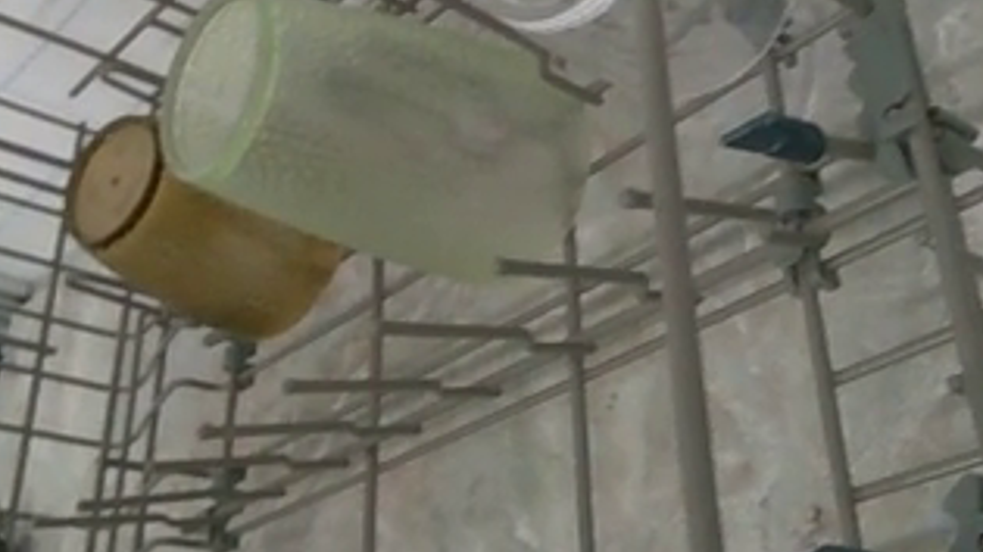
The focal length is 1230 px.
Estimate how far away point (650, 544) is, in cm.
37.0
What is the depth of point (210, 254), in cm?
42.2
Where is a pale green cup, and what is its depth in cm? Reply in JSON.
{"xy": [376, 141], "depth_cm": 34.9}
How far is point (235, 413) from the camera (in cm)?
59.2
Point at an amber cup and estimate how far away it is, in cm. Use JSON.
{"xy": [198, 229], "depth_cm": 41.6}
